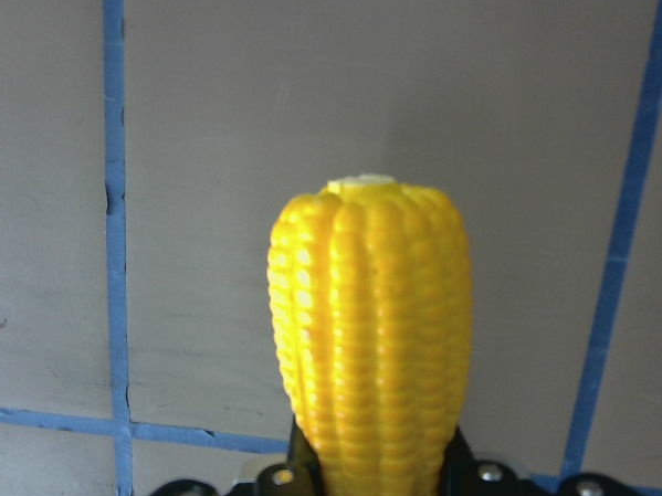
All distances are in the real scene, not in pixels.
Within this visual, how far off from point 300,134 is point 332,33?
45 mm

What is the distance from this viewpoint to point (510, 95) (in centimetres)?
21.9

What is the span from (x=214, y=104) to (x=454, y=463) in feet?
0.60

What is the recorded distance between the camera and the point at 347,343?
111mm

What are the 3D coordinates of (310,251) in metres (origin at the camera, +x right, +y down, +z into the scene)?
(-0.005, 0.001, 0.110)

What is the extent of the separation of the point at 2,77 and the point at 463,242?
9.38 inches

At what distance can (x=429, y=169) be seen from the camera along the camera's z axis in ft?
0.75

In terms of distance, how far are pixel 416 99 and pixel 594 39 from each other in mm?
76

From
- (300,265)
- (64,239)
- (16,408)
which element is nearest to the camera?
(300,265)

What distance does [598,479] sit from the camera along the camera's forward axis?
0.10 metres

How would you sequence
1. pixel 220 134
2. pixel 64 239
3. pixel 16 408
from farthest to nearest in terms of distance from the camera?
pixel 16 408, pixel 64 239, pixel 220 134

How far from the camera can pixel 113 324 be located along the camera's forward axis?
0.877 feet

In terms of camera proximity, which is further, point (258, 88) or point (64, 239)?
point (64, 239)

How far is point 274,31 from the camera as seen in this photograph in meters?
0.22

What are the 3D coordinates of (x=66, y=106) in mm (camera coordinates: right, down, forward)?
(-126, -67, 242)

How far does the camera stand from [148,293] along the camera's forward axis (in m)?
0.26

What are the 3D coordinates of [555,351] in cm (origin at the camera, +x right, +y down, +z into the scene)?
(10.7, 4.9, 24.3)

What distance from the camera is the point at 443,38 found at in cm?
21.6

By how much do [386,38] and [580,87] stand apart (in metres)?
0.09

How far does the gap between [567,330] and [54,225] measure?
0.840ft

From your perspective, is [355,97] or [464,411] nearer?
[355,97]

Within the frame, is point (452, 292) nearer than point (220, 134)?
Yes

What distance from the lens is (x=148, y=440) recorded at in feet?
0.92
